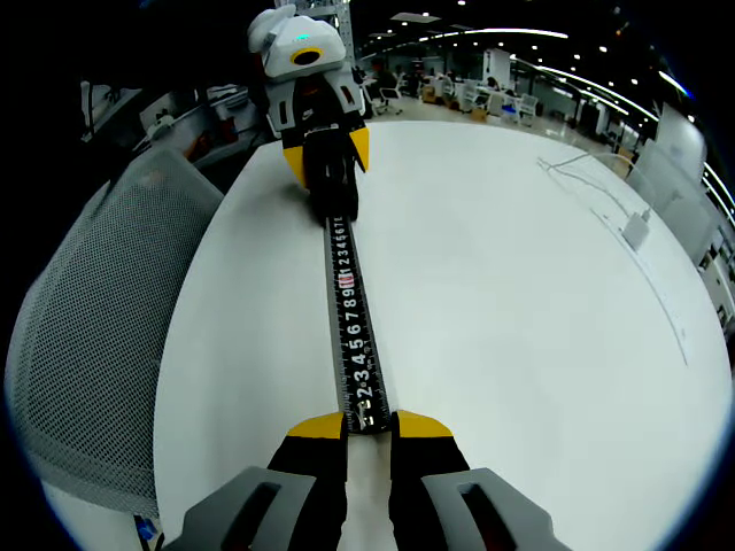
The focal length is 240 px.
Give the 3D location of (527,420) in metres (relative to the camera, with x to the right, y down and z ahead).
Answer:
(0.093, 0.077, 0.107)

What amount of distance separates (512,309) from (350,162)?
197mm

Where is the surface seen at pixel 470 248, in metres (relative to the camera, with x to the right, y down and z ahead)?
(0.083, -0.036, 0.190)

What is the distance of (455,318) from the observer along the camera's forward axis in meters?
0.15

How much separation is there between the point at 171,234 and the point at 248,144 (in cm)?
89.3

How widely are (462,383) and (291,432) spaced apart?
97 millimetres

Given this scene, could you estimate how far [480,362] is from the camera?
134 millimetres

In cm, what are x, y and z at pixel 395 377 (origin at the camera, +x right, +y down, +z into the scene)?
(1.4, 5.0, 13.4)

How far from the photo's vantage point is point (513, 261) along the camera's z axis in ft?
0.59

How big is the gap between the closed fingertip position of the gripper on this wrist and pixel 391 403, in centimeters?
0.7

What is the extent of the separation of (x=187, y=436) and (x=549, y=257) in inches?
12.83

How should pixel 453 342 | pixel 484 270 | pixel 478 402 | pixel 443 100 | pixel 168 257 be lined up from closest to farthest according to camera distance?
pixel 478 402, pixel 453 342, pixel 484 270, pixel 168 257, pixel 443 100

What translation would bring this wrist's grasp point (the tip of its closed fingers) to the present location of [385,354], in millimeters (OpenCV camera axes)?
(5, -24, 18)

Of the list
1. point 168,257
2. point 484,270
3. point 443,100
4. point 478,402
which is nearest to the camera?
point 478,402

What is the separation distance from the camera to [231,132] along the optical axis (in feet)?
2.89

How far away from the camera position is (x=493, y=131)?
415 millimetres

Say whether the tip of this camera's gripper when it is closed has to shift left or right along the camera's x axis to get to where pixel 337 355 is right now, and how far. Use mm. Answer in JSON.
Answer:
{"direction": "left", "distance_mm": 25}

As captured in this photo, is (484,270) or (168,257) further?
(168,257)

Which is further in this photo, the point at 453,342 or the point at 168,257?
the point at 168,257

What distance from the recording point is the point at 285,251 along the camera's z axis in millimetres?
208

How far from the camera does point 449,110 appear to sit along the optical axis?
3216 mm

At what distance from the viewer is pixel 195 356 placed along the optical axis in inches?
5.78

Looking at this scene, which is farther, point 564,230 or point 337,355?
point 564,230

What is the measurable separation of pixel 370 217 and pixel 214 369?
0.19 meters

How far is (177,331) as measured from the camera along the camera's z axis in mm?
162

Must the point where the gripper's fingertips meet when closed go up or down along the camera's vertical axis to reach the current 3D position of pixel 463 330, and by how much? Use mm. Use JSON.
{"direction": "up", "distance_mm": 37}

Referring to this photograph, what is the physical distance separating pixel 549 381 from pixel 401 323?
11.0 centimetres
